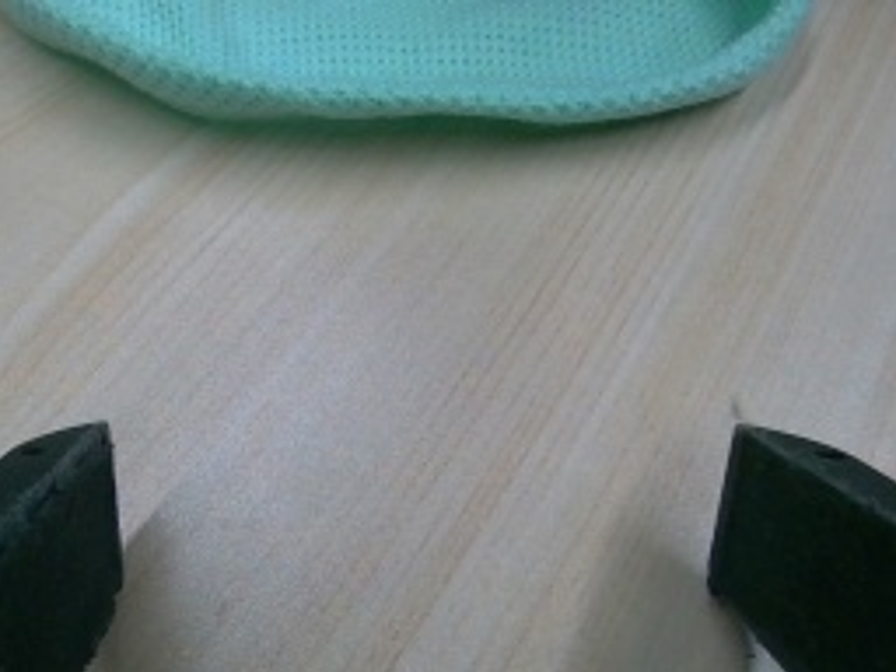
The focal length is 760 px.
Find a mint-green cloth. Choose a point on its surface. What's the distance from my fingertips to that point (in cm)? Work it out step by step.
Where the fingertips would meet: pixel (419, 463), depth: about 11.2 cm
Mint-green cloth: pixel (516, 61), depth: about 14.7 cm
Forward = object depth - fingertip depth = 14.7 - 11.2 = 3.5 cm
Right of the fingertips: about 2.2 cm
Down from the fingertips: about -7.6 cm
Total distance = sqrt(forward^2 + right^2 + down^2) = sqrt(3.5^2 + 2.2^2 + (-7.6)^2) = 8.7 cm
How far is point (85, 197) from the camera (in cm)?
13.4
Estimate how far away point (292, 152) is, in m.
0.14
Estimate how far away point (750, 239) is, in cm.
13.1
